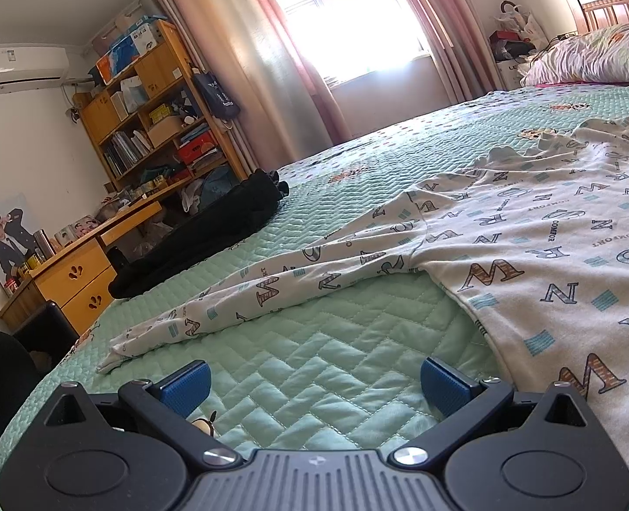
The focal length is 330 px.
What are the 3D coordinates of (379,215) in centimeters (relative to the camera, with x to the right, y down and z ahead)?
(6.4, -4.0, 31.8)

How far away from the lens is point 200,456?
0.056m

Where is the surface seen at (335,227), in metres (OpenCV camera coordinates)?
(0.025, -0.034, 0.392)

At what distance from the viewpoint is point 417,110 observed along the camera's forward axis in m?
2.172

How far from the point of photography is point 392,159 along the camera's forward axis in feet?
2.120

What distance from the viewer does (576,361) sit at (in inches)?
3.48

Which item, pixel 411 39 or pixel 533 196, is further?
pixel 411 39

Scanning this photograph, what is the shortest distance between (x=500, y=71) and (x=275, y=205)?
7.276 ft

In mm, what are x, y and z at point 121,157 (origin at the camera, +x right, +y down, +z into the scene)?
(-1451, -770, 2078)

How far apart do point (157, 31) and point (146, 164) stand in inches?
40.65

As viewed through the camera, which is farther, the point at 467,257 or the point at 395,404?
the point at 467,257

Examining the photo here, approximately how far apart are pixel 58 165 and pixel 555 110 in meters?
2.555

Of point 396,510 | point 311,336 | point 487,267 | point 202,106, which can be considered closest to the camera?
point 396,510

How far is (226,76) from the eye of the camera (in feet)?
6.772

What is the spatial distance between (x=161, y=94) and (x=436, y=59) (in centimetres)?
196.5

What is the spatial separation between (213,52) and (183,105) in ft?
1.590

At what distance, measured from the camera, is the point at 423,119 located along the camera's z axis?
125.3 centimetres

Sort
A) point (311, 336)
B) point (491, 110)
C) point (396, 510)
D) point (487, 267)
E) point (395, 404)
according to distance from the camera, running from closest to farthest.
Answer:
point (396, 510)
point (395, 404)
point (487, 267)
point (311, 336)
point (491, 110)

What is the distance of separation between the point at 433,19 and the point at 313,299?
8.319ft

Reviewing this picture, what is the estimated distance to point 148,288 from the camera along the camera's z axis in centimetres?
53.6

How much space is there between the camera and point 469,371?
12.4 cm

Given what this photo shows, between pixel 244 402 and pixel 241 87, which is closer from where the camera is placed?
pixel 244 402

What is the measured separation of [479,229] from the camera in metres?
0.211
